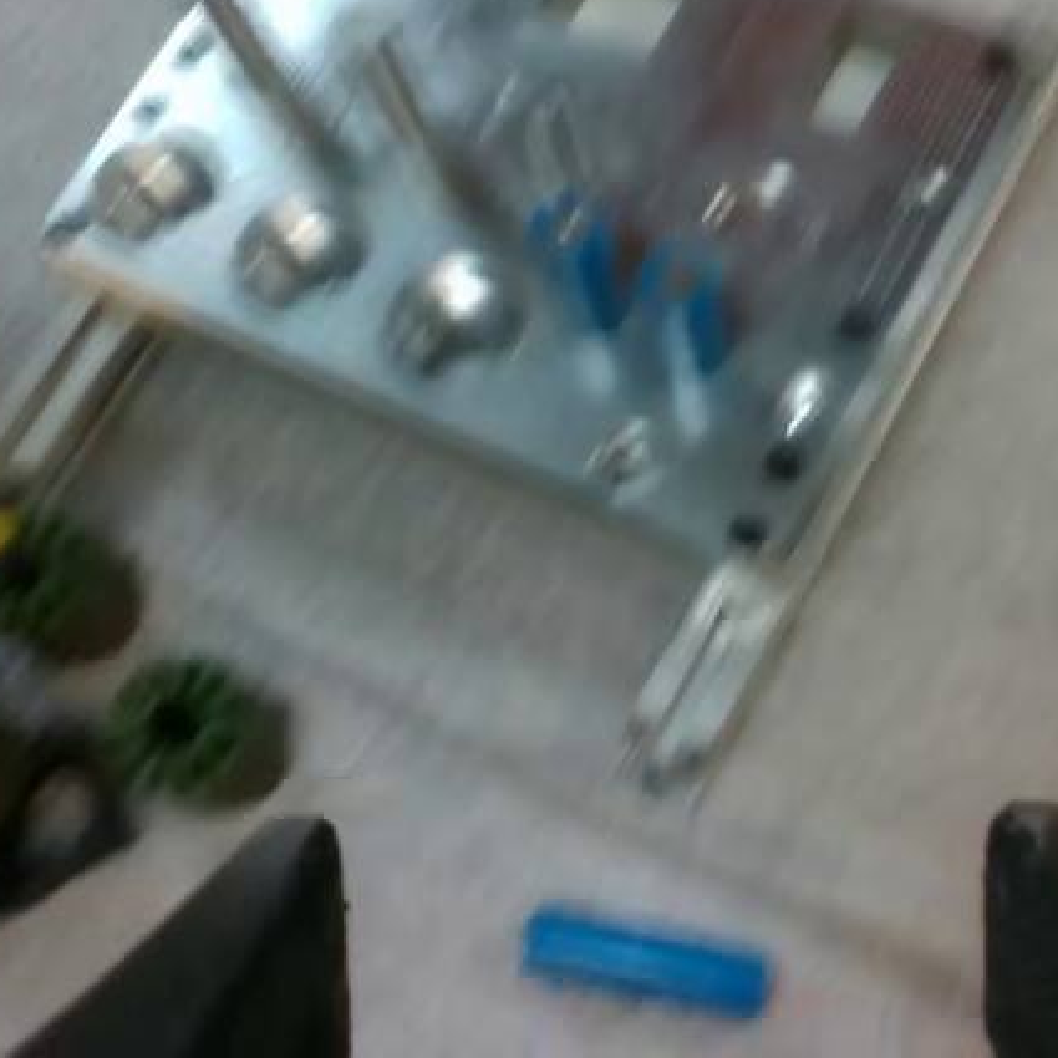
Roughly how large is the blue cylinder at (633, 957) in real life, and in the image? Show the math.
True span ~ 6.5 cm
Opposite edges: (526, 936), (770, 985)
Span in pixels = sqrt((770 - 526)**2 + (985 - 936)**2) = 249 px
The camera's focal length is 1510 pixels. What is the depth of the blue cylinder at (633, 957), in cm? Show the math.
Depth = focal length * true span / span in pixels = 1510 * 6.5 / 249 = 39.4 cm
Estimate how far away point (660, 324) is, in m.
0.41
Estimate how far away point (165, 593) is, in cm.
47.1
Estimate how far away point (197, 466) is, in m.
0.48
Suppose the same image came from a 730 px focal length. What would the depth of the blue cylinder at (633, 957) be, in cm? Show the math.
Depth = focal length * true span / span in pixels = 730 * 6.5 / 249 = 19.1 cm
